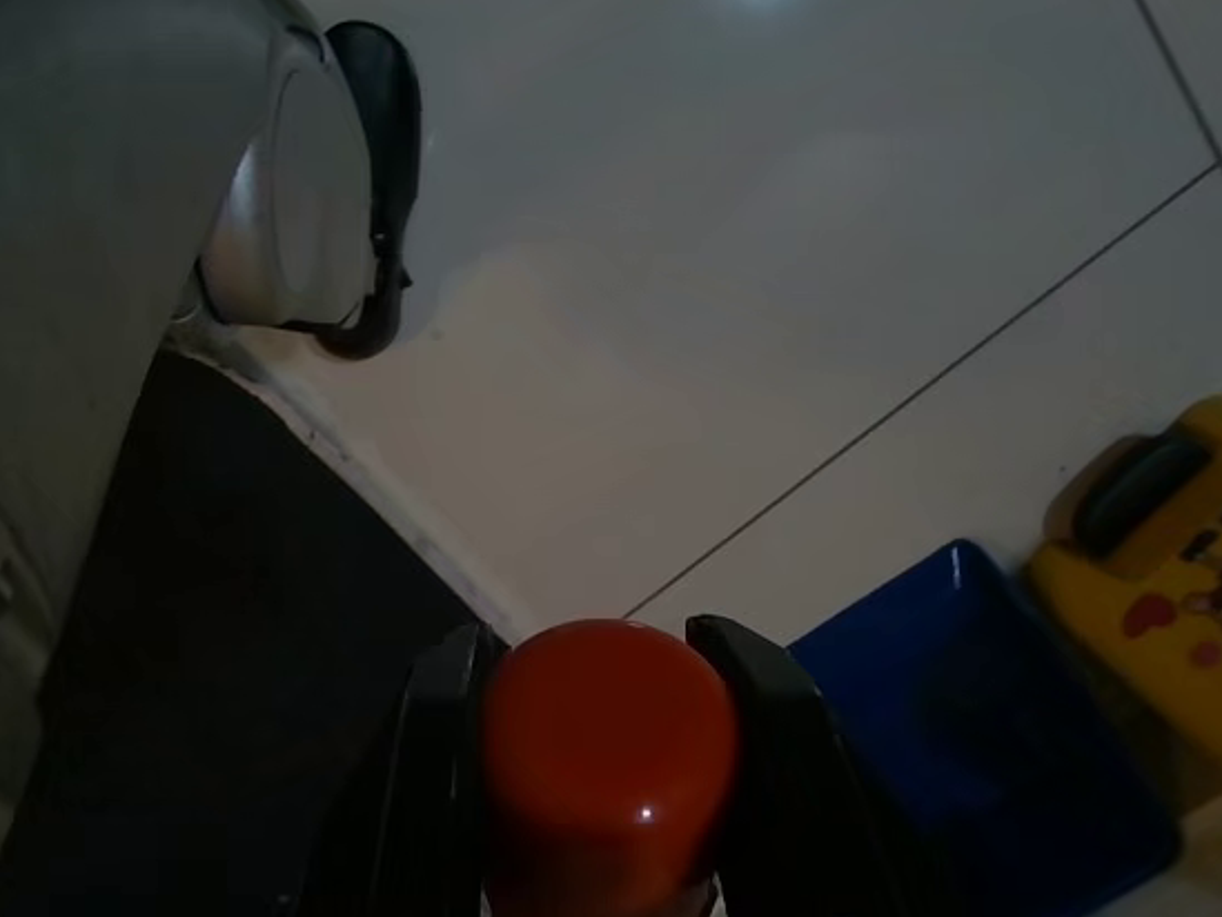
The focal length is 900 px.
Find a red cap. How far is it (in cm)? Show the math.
Position in the image: (608, 720)
Edge pixels: (490, 795), (726, 795)
Size in pixels = 726 − 490 = 236 px
Real size ≈ 2.1 cm
Depth = focal length × real size / size in pixels = 900 × 2.1 / 236 = 8.0 cm
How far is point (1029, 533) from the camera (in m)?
0.684
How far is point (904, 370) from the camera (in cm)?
63.4
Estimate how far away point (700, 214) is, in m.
0.592
